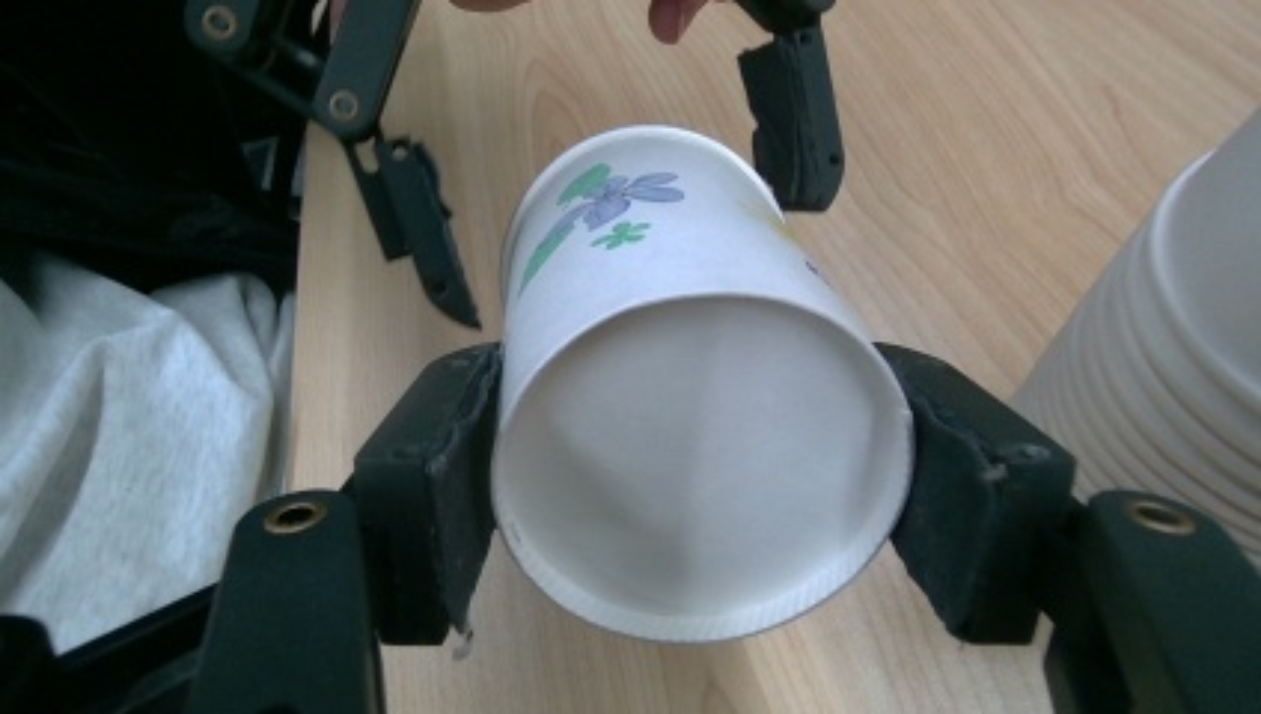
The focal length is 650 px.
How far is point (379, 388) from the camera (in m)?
0.245
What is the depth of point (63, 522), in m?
0.193
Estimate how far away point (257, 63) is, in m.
0.123
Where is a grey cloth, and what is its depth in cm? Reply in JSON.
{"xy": [141, 376], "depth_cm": 23.4}
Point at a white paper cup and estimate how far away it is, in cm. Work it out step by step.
Location: (703, 471)
Edges: (503, 375), (901, 397)
Apparent span = sqrt((901 - 503)^2 + (397 - 375)^2) = 399 px
True span ≈ 4.7 cm
Depth = focal length * true span / apparent span = 650 * 4.7 / 399 = 7.7 cm
